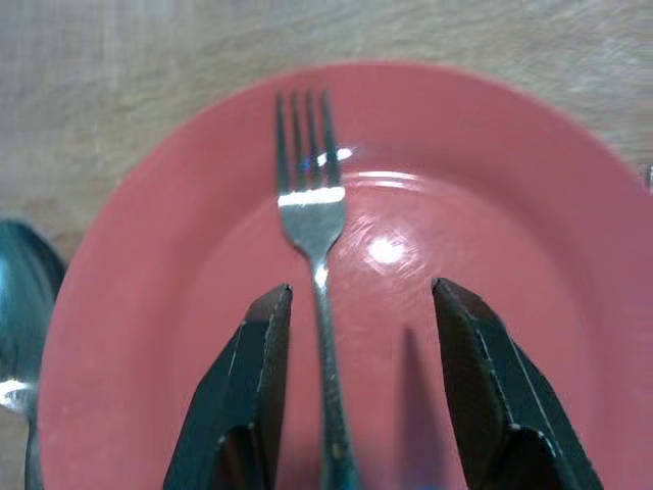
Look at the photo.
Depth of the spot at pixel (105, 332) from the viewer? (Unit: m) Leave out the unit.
0.130

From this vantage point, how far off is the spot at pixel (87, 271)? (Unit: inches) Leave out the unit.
5.2

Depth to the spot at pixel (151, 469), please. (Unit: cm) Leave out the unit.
11.7

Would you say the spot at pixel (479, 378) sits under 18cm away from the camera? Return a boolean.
true

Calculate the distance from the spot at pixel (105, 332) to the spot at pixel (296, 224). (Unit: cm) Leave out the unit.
7.0

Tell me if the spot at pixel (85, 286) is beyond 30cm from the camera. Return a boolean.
false

